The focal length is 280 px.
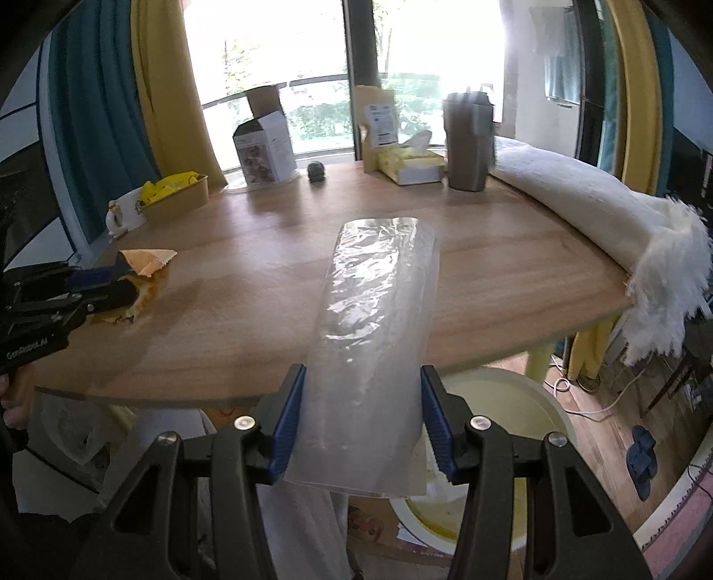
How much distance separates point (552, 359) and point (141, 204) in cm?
148.3

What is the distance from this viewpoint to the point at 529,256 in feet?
0.844

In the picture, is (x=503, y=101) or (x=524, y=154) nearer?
(x=524, y=154)

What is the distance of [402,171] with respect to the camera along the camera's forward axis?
1.402 ft

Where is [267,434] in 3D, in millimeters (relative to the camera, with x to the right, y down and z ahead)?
(-28, 42, 73)

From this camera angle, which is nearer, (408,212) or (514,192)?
(408,212)

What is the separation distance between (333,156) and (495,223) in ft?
6.629

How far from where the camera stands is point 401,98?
1746 mm

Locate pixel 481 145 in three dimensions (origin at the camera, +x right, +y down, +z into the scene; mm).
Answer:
(193, -241, 353)

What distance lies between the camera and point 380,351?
0.362 feet

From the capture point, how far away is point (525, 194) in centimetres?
40.3

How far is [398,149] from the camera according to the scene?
451mm

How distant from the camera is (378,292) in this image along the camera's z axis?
125 millimetres

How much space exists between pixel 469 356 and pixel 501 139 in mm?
548

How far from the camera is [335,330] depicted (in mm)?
119

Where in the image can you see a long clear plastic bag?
(369, 338)

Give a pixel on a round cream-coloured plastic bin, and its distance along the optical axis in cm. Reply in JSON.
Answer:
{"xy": [526, 401], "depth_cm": 29.0}

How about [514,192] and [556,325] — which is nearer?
[556,325]

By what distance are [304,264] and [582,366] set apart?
1169 millimetres
